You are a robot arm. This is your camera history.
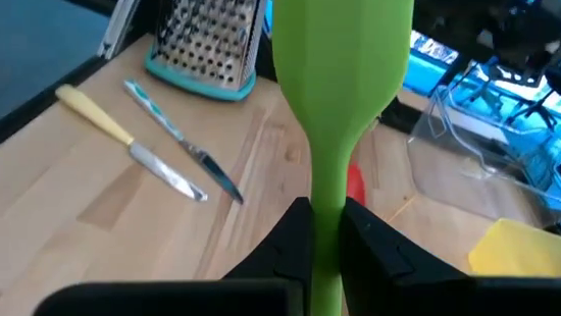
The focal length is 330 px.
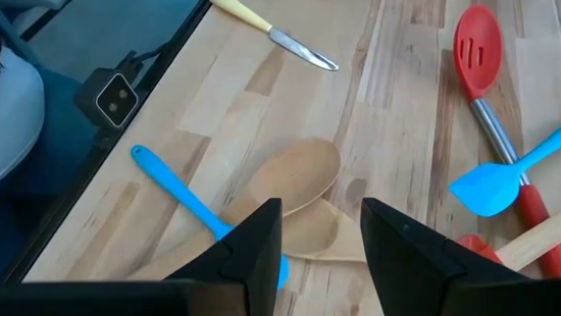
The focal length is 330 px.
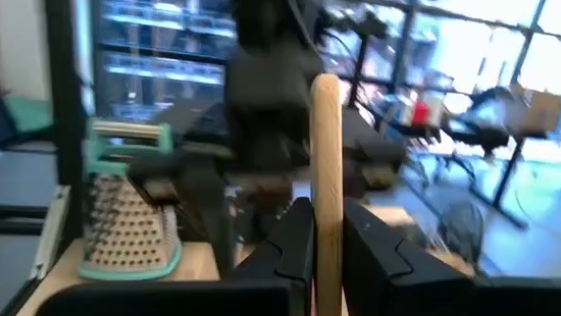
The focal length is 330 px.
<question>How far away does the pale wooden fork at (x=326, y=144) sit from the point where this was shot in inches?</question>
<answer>around 3.6 in</answer>
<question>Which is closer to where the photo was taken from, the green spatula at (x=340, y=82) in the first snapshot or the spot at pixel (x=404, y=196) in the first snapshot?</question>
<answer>the green spatula at (x=340, y=82) in the first snapshot</answer>
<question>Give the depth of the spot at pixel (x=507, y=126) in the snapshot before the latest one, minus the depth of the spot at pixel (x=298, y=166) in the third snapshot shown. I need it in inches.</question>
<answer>4.7 in</answer>
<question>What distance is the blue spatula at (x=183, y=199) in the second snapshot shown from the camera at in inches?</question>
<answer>around 11.8 in</answer>
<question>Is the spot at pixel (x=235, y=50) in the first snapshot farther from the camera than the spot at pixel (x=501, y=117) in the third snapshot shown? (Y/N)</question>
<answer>N</answer>
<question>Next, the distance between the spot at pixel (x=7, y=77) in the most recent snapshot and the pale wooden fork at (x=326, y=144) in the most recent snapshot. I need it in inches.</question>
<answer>around 159.5 in</answer>
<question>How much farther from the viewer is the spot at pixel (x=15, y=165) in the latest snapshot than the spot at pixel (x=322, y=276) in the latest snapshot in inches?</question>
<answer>around 100.6 in</answer>
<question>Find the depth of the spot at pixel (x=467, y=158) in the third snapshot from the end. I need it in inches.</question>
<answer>around 23.5 in</answer>
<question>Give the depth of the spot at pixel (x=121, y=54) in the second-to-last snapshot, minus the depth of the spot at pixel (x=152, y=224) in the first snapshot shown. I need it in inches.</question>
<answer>50.1 in</answer>
